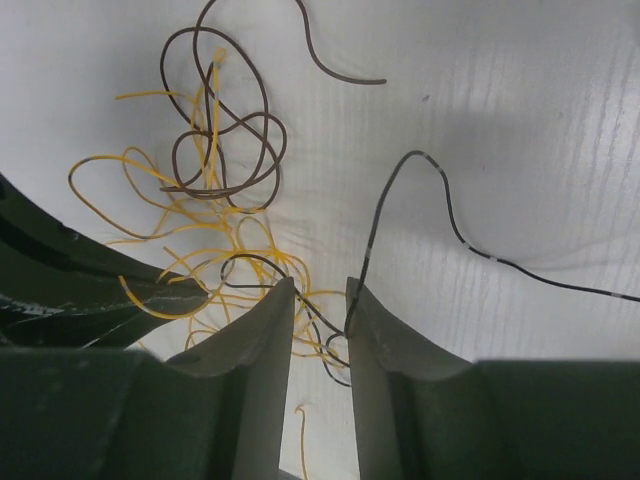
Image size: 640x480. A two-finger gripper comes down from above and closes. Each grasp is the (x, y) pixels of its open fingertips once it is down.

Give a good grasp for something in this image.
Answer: [[206, 167], [219, 216]]

